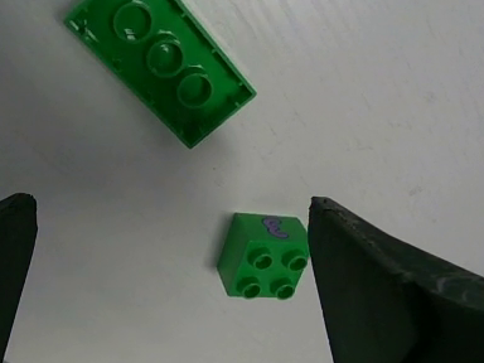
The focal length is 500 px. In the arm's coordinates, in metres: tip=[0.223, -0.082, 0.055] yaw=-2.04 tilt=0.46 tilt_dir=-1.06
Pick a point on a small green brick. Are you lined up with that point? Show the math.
Small green brick: at (265, 252)
Spot straight below the gripper: (141, 137)
Gap right in the picture ≈ 0.044 m
Gap up in the picture ≈ -0.047 m
Picture right, in the arm's axes = (cos(yaw), sin(yaw)) = (cos(-2.04), sin(-2.04)) = (-0.452, -0.892)
Picture up, in the arm's axes = (-sin(yaw), cos(yaw)) = (0.892, -0.452)
Move = gap right * picture right + gap up * picture up = 0.044 * (-0.452, -0.892) + (-0.047) * (0.892, -0.452) = (-0.062, -0.018) m
Goal = tip + move = (0.223, -0.082) + (-0.062, -0.018) = (0.161, -0.100) m
Length of the move = sqrt((-0.062)^2 + (-0.018)^2) = 0.065 m
Lined up (within 0.02 m)? 0.065 >= 0.02, so no
